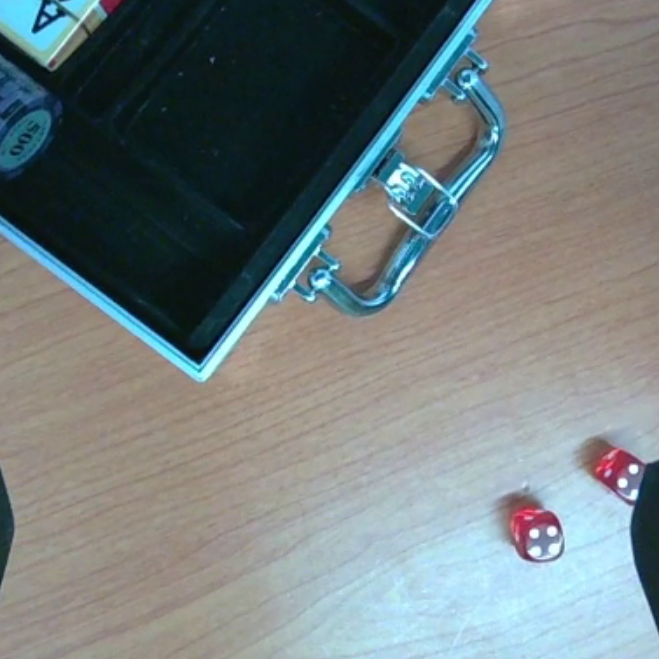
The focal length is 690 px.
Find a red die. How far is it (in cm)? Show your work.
Position in the image: (535, 527)
Edges: (537, 509), (537, 561)
Size in the image = 561 - 509 = 52 px
Physical size: about 1.9 cm
Distance from the camera = focal length * physical size / size in the image = 690 * 1.9 / 52 = 25.2 cm
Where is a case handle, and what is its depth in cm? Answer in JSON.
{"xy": [422, 200], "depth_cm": 26.8}
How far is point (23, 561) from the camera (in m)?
0.266
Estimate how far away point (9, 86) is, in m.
0.240
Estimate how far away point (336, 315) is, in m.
0.278
